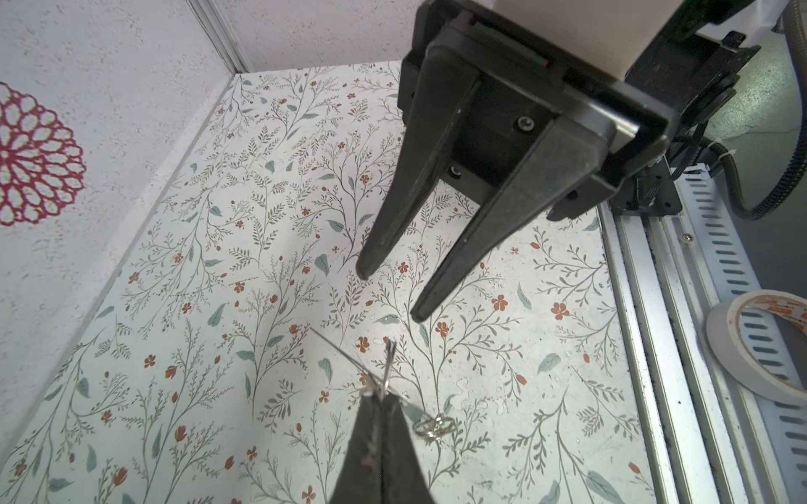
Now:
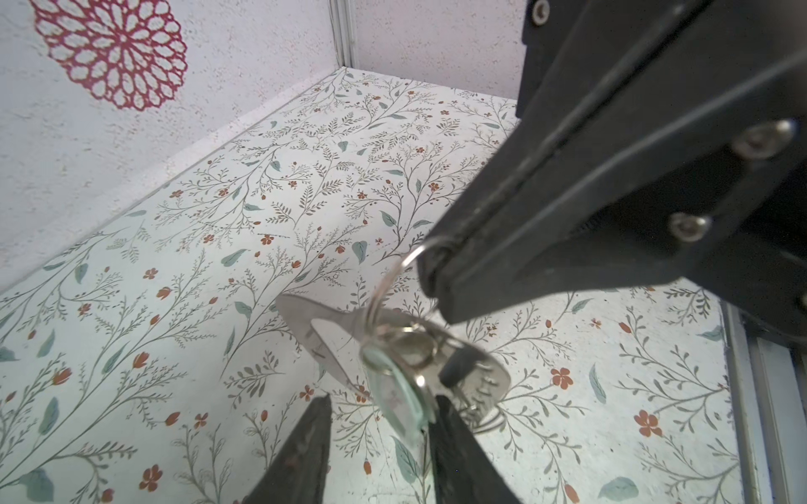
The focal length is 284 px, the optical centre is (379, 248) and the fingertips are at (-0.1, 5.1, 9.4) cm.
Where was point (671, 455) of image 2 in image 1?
[576, 325]
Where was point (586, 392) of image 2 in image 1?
[517, 306]
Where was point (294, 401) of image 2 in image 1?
[317, 406]
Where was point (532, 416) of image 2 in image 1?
[486, 339]
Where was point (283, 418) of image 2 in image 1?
[314, 422]
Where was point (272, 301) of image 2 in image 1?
[267, 338]
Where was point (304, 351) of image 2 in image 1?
[310, 366]
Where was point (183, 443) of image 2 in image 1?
[246, 475]
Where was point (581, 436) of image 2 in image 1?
[520, 338]
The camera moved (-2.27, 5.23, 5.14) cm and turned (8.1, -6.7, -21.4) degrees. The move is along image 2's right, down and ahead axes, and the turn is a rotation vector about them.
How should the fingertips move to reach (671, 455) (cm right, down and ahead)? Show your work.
In image 1: (576, 325)
Lens distortion: small
Corrected for the turn = (576, 325) rotated by (-8.1, 6.7, 21.4) degrees = (588, 465)
Shift in x = 588 - 671 = -83 px
Pixels from centre = 588 - 379 = 209 px
Depth = (focal length * move right - pixels from centre * move ahead) / shift = (284 * (-2.27) - 209 * 5.14) / (-83) = (-644.68 - 1074.26) / (-83) = -1718.94 / (-83) = 20.7 cm
Right of the camera ~ 21.4 cm
Down from the camera ~ 14.1 cm
From the fingertips = (right, down, depth) - fingertips = (21.4, 14.1, 20.7) - (-0.1, 5.1, 9.4) = (21.5, 9.0, 11.3) cm
Between the fingers? no
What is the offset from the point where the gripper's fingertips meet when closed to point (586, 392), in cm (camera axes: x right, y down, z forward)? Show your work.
In image 1: (517, 306)
Lens distortion: small
Corrected for the turn = (517, 306) rotated by (-8.1, 6.7, 21.4) degrees = (526, 413)
Shift in x = 526 - 586 = -60 px
Pixels from centre = 526 - 379 = 147 px
Depth = (focal length * move right - pixels from centre * move ahead) / shift = (284 * (-2.27) - 147 * 5.14) / (-60) = (-644.68 - 755.58) / (-60) = -1400.26 / (-60) = 23.3 cm
Right of the camera ~ 17.2 cm
Down from the camera ~ 11.1 cm
From the fingertips = (right, down, depth) - fingertips = (17.2, 11.1, 23.3) - (-0.1, 5.1, 9.4) = (17.3, 6.0, 13.9) cm
Between the fingers? no
